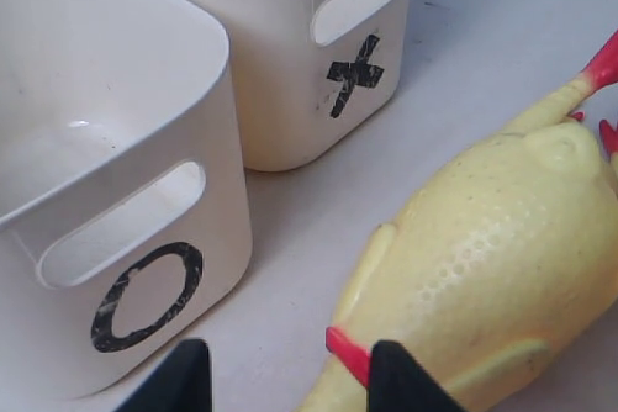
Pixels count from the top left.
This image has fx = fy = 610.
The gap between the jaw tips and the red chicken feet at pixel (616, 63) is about 26.3 centimeters.
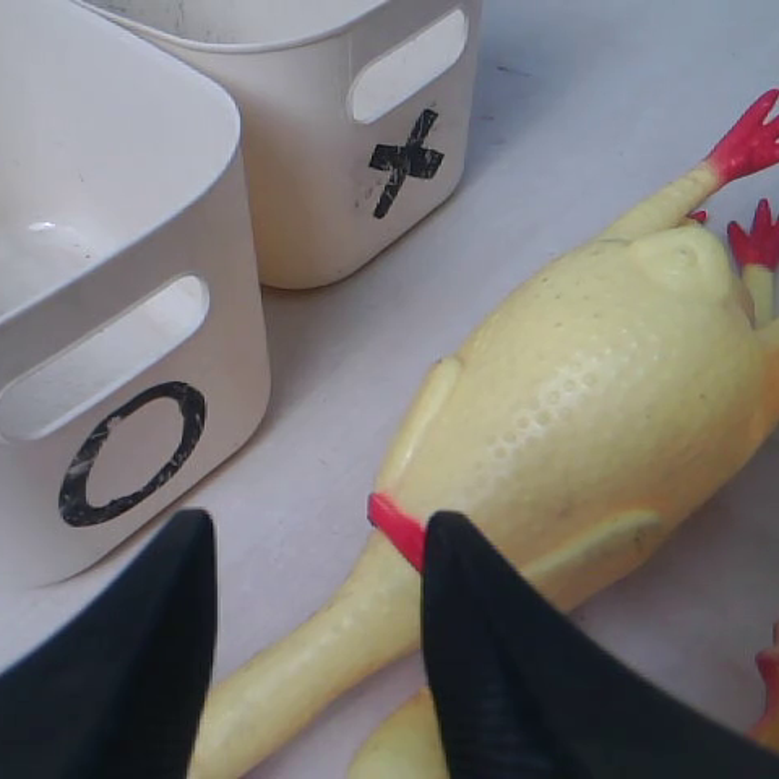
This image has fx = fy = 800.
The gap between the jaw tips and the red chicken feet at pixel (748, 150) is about 26.3 centimeters.
